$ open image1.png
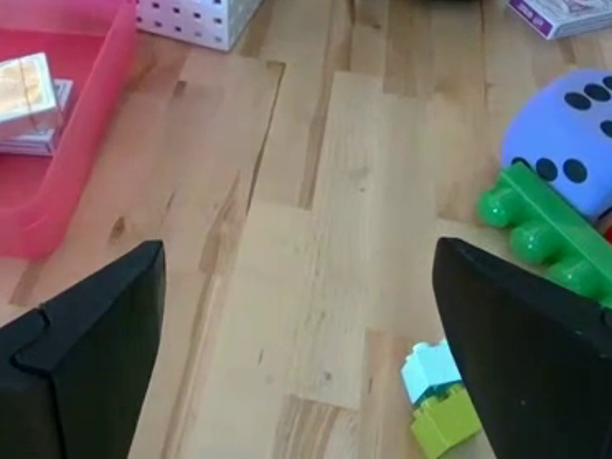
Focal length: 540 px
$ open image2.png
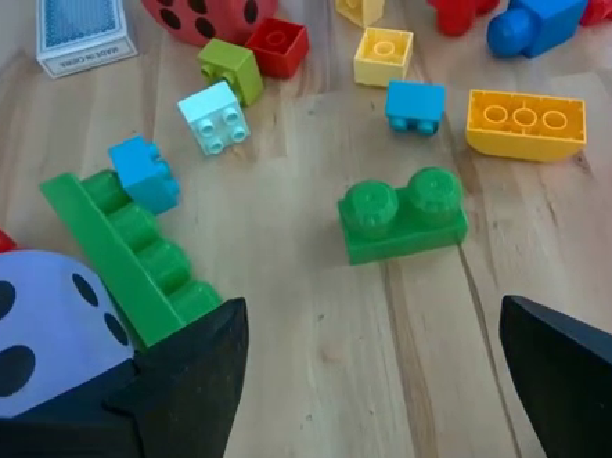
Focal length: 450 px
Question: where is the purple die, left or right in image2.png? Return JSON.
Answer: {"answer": "left"}

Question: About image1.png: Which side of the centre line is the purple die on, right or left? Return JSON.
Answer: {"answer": "right"}

